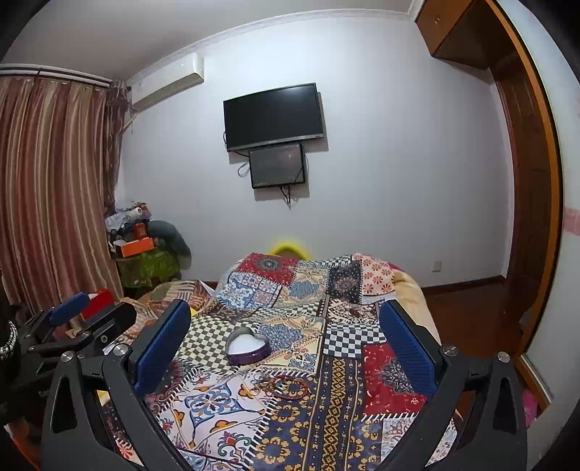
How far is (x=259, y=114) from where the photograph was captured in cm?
144.5

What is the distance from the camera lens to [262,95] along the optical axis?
140.8cm

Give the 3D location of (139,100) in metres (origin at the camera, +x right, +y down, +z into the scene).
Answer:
(-1.402, -1.368, 1.543)

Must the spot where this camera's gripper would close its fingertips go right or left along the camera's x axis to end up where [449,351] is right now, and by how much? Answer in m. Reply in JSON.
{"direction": "right", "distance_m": 0.064}

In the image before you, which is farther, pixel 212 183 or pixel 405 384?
pixel 212 183

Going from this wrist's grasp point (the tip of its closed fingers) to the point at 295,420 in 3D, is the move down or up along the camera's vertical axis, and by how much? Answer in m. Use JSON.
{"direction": "down", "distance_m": 0.207}

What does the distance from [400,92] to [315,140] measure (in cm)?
80.2

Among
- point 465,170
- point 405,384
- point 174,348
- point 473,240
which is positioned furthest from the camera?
point 473,240

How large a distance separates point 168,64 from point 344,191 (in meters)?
1.988

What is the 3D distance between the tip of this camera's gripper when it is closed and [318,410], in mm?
247

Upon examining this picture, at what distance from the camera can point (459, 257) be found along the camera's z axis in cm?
143.9

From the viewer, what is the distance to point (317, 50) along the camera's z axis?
4.219 ft

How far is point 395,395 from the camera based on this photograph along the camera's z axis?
0.901ft

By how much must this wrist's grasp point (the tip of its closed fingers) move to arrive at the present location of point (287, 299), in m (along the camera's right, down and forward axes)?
(0.016, 0.178, 0.669)

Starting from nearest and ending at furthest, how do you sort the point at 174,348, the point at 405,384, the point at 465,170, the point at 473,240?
the point at 174,348
the point at 405,384
the point at 465,170
the point at 473,240

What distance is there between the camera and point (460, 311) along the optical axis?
1256 mm

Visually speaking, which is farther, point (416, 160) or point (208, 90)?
point (208, 90)

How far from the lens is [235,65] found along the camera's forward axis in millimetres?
1433

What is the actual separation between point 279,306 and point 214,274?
4.304 ft

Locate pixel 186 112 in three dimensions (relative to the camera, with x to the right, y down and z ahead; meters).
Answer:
(-0.841, -1.123, 1.613)

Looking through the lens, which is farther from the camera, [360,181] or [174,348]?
[360,181]

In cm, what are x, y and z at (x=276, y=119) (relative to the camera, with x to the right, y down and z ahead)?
(-4.3, -86.0, 143.1)

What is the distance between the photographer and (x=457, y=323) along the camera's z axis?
1153mm

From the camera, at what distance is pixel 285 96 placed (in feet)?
4.519

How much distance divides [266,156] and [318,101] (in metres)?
0.552

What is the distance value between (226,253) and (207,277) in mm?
319

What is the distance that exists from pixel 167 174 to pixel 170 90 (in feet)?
2.723
